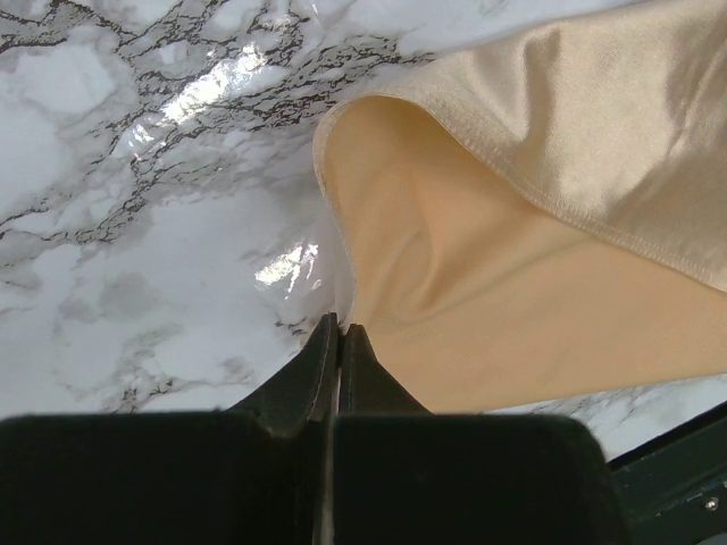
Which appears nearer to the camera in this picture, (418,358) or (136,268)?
(136,268)

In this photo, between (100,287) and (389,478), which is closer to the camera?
(389,478)

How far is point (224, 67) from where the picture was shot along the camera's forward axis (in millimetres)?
168

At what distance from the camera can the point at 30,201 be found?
180 mm

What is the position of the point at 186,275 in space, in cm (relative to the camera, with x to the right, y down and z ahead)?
(-8.2, -0.1, 20.3)

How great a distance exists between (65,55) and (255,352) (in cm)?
14.6

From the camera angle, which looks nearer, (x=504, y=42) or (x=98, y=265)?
(x=504, y=42)

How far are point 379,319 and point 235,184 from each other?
91 millimetres

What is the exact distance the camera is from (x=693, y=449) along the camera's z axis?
30.5 cm

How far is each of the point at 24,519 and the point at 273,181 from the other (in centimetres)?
17.1

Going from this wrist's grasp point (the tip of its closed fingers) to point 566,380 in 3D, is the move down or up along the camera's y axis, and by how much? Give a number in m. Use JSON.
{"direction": "down", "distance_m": 0.041}

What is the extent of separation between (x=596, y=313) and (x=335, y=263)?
144 mm

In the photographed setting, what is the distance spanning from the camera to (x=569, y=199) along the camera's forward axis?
0.676 feet

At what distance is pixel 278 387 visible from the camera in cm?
8.9

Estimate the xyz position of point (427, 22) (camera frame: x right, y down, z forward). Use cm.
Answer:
(2.4, -9.9, 17.0)

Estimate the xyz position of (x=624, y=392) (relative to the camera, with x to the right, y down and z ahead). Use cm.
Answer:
(16.0, 7.1, 27.3)

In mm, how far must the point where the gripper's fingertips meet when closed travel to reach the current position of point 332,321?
9

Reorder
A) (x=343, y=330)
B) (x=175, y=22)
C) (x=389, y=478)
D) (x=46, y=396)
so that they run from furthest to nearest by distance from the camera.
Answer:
(x=46, y=396) > (x=175, y=22) > (x=343, y=330) > (x=389, y=478)

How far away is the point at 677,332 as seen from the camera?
249 mm

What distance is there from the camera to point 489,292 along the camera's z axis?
0.224m

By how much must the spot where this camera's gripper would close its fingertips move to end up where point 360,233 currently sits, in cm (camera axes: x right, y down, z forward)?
(0.4, -3.8, 4.5)

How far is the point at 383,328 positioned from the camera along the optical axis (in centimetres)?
22.3

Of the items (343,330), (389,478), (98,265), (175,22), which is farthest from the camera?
(98,265)

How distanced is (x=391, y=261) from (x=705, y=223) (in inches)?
6.46

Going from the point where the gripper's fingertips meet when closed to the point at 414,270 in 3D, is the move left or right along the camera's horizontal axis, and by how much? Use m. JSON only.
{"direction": "right", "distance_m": 0.029}

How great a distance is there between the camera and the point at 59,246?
0.622ft
